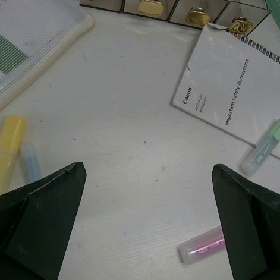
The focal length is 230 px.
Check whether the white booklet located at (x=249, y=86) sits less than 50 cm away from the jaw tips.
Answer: yes
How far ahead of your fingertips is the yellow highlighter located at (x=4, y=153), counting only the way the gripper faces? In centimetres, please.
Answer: approximately 7.6 cm
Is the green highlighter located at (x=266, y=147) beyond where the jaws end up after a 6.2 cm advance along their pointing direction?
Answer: yes
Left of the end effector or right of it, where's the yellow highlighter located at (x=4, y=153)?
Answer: left
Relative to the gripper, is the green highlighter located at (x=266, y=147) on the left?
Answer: no
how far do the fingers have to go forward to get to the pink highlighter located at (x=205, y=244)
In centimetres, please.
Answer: approximately 0.8 cm
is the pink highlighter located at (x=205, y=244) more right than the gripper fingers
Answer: yes
